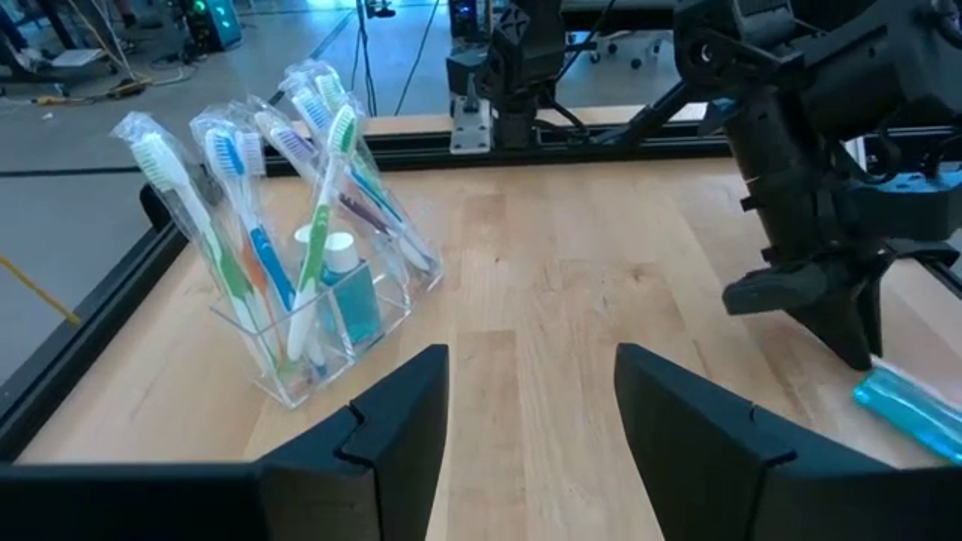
> Quick one, camera's view: which side of the round white cap at (341, 257) is farther from the gripper, left or right?
left
> Which of the gripper's sides, left or right, faces the round white cap at (341, 257) from the wrist camera's view?
left
